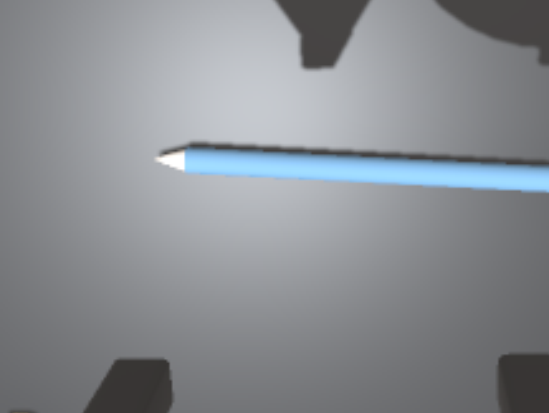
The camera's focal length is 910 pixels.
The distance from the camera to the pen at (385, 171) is twenty-six centimetres.
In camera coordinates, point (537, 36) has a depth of twenty-five centimetres.
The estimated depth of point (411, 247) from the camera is twenty-eight centimetres.
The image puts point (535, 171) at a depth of twenty-six centimetres.
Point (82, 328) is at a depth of thirty centimetres.
